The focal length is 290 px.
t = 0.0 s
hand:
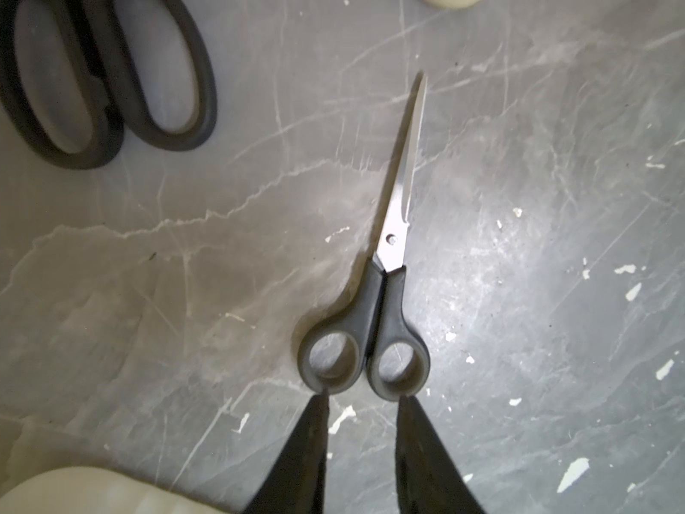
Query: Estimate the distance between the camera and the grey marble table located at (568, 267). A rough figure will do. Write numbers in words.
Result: Thirteen centimetres
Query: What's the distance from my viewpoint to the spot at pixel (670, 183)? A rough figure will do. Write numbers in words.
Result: Twelve centimetres
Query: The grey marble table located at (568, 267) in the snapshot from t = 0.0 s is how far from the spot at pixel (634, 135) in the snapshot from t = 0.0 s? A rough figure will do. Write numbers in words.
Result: Six centimetres
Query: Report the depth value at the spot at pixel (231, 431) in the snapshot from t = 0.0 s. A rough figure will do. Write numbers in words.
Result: Fifteen centimetres
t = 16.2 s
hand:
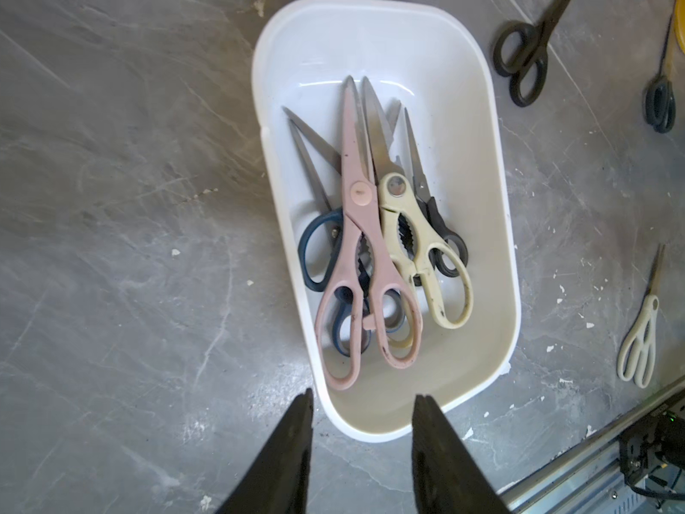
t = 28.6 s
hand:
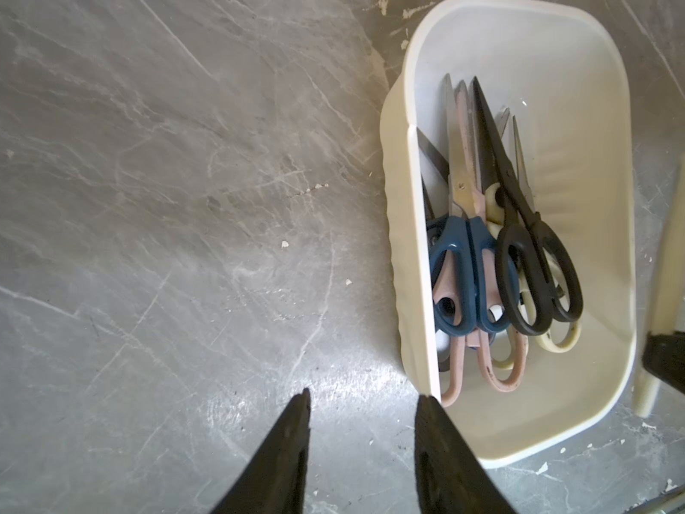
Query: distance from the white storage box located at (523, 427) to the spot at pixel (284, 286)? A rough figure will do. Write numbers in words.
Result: Eighteen centimetres
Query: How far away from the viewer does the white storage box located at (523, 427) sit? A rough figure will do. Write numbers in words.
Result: Eighteen centimetres
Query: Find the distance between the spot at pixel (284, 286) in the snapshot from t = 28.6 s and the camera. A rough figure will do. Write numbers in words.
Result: Nineteen centimetres
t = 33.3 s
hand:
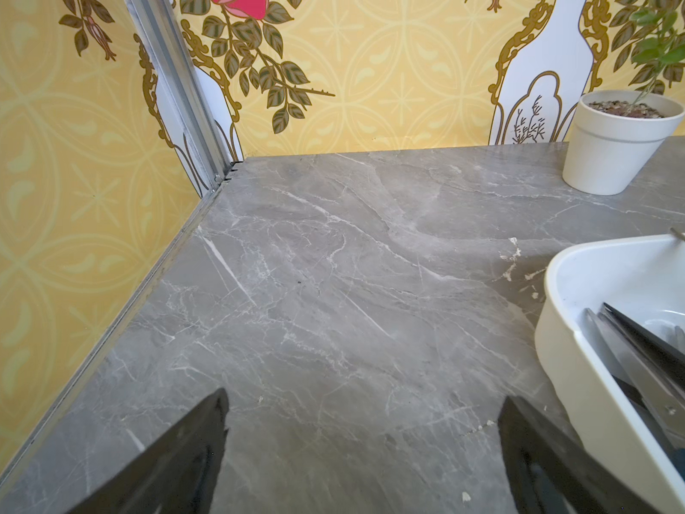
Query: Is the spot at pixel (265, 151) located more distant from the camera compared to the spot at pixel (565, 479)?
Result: Yep
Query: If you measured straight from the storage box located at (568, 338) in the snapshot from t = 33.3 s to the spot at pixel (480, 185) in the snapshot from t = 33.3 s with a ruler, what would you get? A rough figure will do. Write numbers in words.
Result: Twenty-six centimetres
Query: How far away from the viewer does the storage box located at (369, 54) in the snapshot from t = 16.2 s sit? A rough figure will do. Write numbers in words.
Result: Twenty centimetres
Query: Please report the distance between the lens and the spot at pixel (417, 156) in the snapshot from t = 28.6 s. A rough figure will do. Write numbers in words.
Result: Fourteen centimetres
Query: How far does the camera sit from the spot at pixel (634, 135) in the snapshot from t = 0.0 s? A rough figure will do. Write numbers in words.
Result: Twelve centimetres
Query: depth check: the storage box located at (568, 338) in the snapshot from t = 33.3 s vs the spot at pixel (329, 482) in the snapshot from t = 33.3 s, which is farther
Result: The spot at pixel (329, 482) in the snapshot from t = 33.3 s
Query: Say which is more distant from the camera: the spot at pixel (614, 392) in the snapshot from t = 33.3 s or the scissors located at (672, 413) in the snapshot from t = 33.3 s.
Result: The scissors located at (672, 413) in the snapshot from t = 33.3 s
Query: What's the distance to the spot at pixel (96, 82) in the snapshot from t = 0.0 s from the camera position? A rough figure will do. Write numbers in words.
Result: Ten centimetres
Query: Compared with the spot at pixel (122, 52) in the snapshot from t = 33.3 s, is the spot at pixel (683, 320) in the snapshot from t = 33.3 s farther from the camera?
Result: Nope
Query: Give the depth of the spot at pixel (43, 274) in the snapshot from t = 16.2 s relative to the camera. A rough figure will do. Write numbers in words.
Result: Seventeen centimetres
